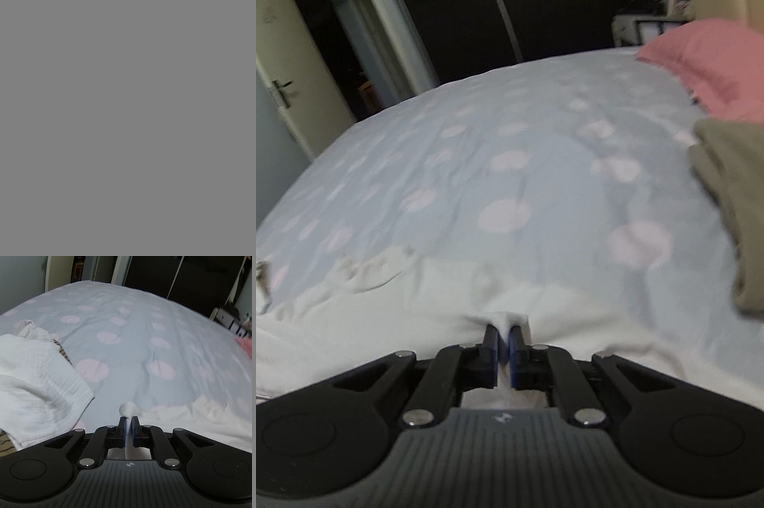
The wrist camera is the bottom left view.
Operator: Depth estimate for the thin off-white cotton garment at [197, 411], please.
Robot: approximately 28 centimetres
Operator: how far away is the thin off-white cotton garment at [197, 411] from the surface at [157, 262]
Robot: approximately 233 centimetres
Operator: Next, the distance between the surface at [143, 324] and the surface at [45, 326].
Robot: approximately 37 centimetres
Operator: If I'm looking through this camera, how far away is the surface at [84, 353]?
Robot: approximately 34 centimetres
